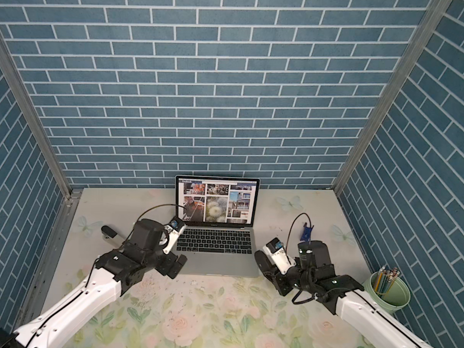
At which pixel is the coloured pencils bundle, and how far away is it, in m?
(386, 277), 0.781 m
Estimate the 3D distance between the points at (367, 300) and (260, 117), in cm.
68.6
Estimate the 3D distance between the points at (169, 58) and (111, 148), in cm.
41.5
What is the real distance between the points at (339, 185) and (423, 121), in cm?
45.0
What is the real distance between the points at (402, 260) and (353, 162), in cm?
43.9
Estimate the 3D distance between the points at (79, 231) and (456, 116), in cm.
120.7
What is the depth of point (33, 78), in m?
0.89
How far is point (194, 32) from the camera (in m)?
0.80
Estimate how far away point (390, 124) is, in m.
0.94
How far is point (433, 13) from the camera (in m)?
0.75
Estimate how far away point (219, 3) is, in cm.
74.1
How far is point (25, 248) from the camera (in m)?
0.97
